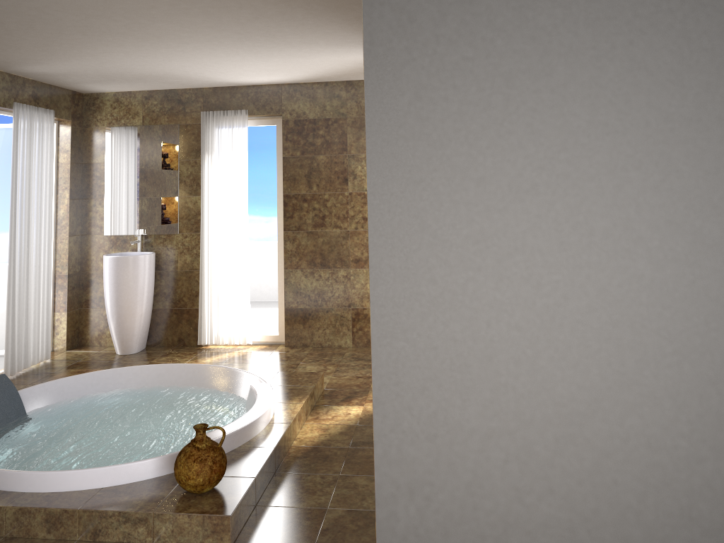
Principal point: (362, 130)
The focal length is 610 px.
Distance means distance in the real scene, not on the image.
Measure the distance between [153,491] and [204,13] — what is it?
2.47 metres

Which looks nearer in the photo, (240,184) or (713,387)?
(713,387)

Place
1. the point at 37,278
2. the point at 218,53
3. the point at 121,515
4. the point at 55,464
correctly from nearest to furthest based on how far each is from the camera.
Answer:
the point at 121,515 → the point at 55,464 → the point at 218,53 → the point at 37,278

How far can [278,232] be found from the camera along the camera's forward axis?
5.94m

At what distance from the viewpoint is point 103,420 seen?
3723 mm

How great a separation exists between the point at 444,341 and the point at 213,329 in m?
4.45

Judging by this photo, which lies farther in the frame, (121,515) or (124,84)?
(124,84)

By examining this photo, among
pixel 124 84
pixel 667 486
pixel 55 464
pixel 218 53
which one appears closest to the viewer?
pixel 667 486

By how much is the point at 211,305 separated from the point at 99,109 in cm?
227

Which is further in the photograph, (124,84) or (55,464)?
(124,84)

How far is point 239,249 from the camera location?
5.82m

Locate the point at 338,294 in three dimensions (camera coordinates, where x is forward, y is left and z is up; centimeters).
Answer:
(570, 22, -153)

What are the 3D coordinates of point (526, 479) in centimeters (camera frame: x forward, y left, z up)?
(179, -48, -102)

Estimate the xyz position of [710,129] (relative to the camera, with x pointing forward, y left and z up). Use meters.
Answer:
(1.82, -1.04, 0.01)

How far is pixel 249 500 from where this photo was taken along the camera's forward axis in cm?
272

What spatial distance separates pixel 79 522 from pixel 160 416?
120cm

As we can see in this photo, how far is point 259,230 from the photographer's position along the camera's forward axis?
2063cm

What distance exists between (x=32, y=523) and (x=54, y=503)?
11cm

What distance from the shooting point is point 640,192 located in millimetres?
1826

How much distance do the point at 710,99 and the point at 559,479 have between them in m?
1.20

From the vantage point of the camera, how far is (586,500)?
1763 millimetres

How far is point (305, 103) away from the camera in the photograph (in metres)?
5.92

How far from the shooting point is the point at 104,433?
352 centimetres
